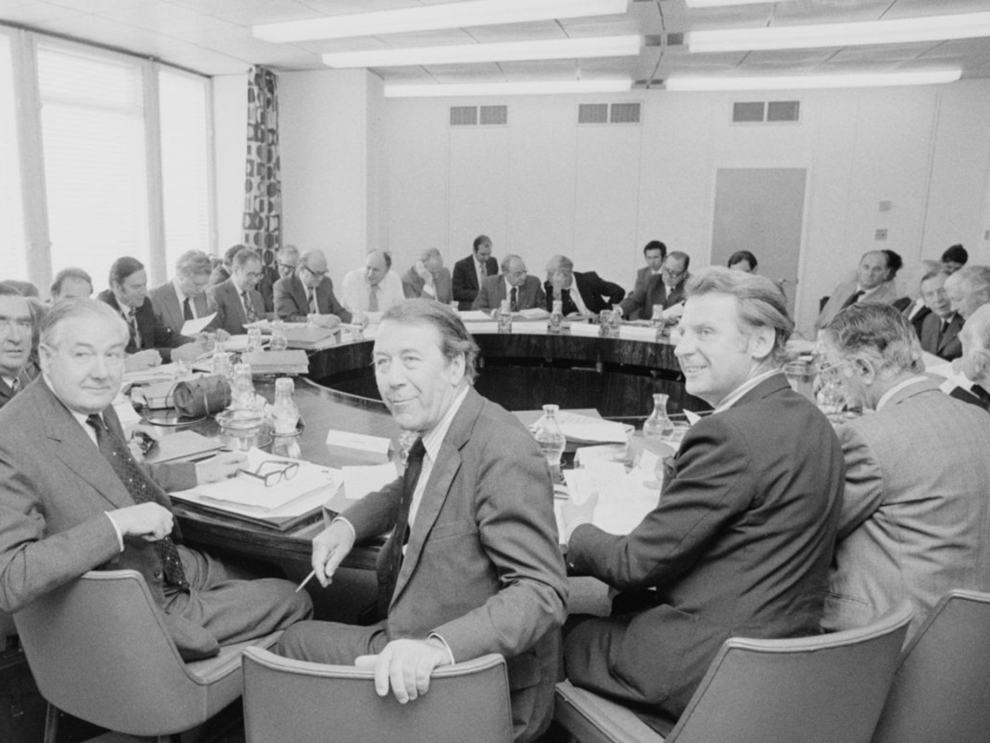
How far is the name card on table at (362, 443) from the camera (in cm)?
276.8
